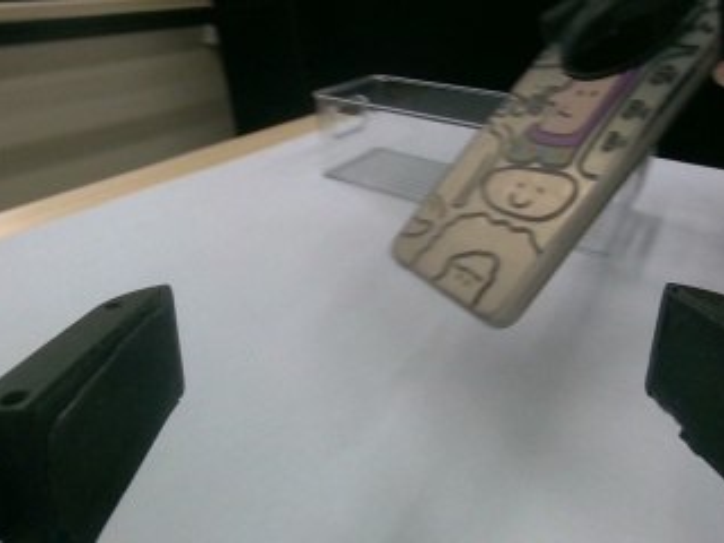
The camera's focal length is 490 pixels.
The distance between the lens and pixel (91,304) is 28.6 cm.
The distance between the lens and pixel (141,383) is 7.6 cm.
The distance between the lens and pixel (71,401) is 6.0 cm.
